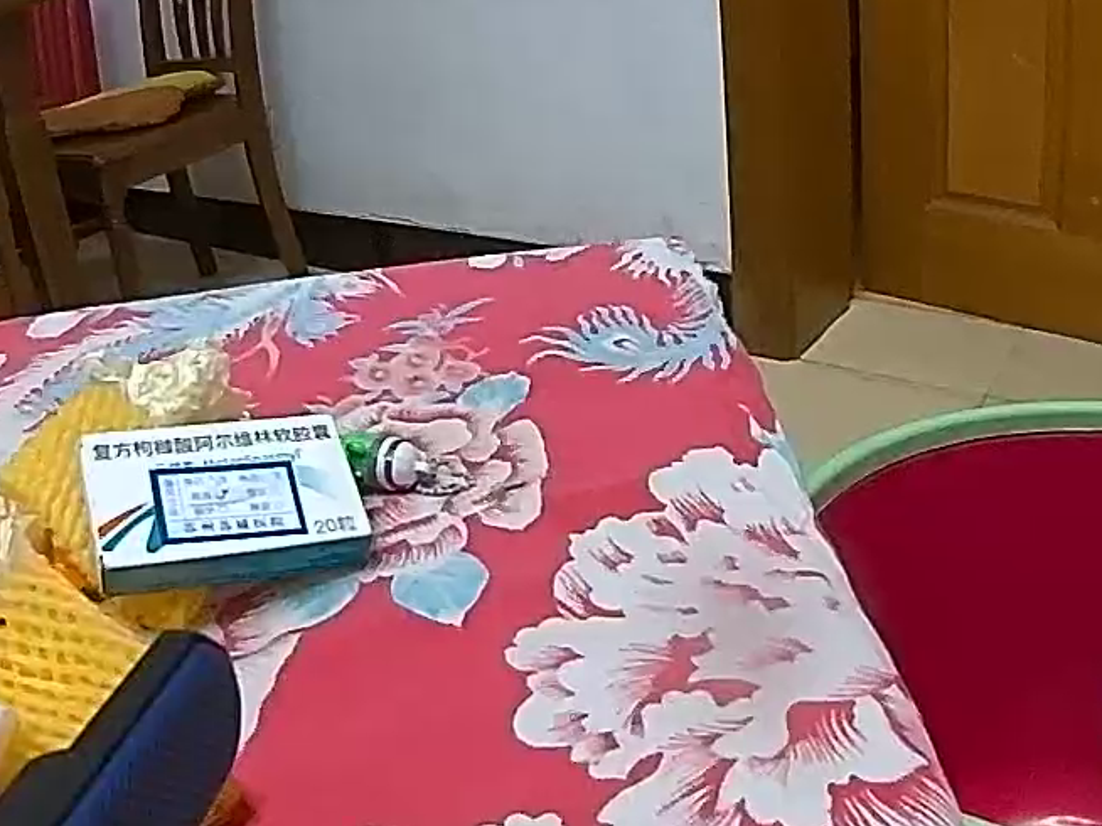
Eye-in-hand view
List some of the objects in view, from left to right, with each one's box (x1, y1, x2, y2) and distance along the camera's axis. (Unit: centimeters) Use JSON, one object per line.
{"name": "white medicine box", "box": [81, 413, 371, 595], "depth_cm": 30.2}
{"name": "yellow foam net", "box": [101, 588, 216, 634], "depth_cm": 28.4}
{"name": "small green bottle", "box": [340, 430, 430, 492], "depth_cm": 35.7}

